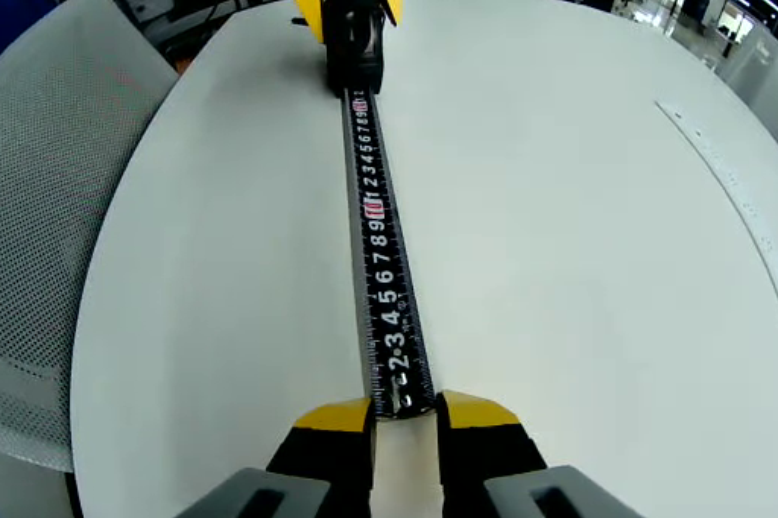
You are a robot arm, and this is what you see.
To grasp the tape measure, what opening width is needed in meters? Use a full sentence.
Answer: A grasp on the tape measure requires a jaw opening of about 0.024m.
